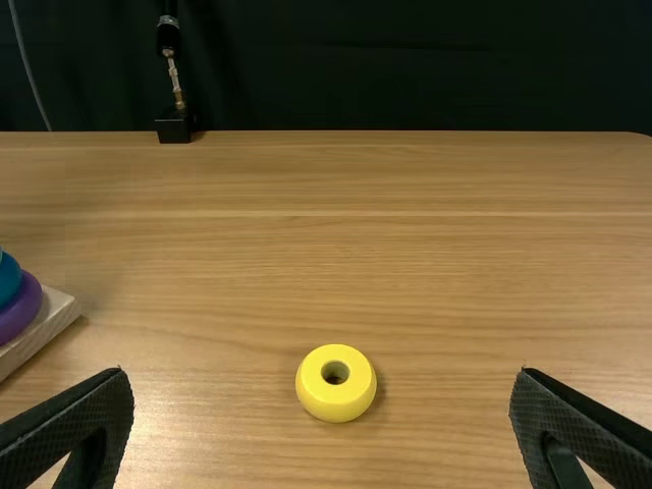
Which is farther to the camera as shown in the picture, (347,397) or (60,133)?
(60,133)

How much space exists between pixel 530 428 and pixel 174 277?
0.307 meters

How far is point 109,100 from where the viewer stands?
70.1 centimetres

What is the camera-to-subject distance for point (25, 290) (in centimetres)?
27.3

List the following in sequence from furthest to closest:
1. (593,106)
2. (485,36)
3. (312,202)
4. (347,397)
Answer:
(593,106) → (485,36) → (312,202) → (347,397)

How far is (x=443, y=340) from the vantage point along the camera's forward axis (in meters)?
0.283

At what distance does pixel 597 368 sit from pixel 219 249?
31.1cm

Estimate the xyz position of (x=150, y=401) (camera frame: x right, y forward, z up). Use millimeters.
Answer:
(-107, 248, -99)

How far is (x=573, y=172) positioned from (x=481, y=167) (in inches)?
4.40

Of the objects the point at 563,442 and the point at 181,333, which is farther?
the point at 181,333

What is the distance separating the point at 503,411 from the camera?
24.0 centimetres

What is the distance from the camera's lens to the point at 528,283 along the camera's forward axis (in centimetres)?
32.9

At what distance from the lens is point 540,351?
0.274 metres

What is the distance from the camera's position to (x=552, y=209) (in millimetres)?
420

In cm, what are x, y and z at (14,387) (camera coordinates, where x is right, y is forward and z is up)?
(-20.0, 25.7, -9.3)

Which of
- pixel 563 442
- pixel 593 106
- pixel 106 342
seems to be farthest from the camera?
pixel 593 106

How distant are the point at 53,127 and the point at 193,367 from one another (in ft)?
2.246

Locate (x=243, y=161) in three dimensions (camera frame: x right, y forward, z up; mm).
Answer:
(-99, 519, 111)

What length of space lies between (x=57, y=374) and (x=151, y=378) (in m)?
0.065

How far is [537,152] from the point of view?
0.534m

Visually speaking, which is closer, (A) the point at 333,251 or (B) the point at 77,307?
(B) the point at 77,307

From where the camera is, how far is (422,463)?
0.709ft

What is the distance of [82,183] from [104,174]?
3.0 centimetres
